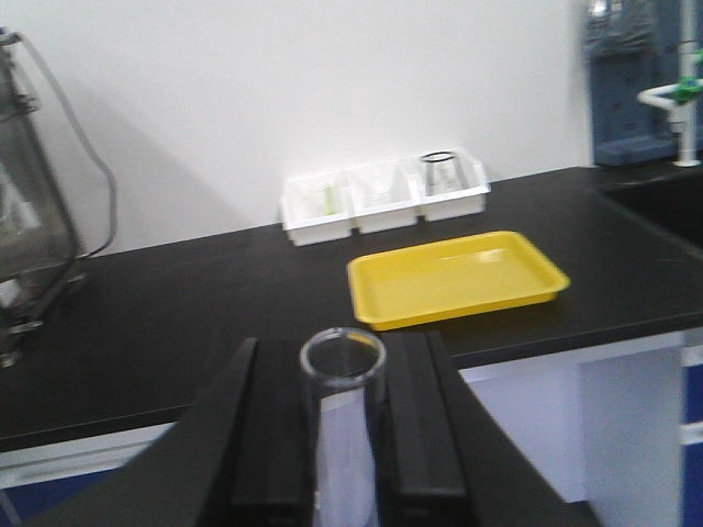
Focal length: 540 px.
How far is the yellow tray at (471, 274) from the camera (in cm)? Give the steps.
Real size: about 33.2 cm
Edges: (352, 296), (549, 261)
Size in pixels = sqrt((549 - 352)^2 + (296 - 261)^2) = 200 px
Depth = focal length * real size / size in pixels = 540 * 33.2 / 200 = 89.6 cm
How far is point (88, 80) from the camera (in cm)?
129.7
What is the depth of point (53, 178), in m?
1.245
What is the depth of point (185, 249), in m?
1.389
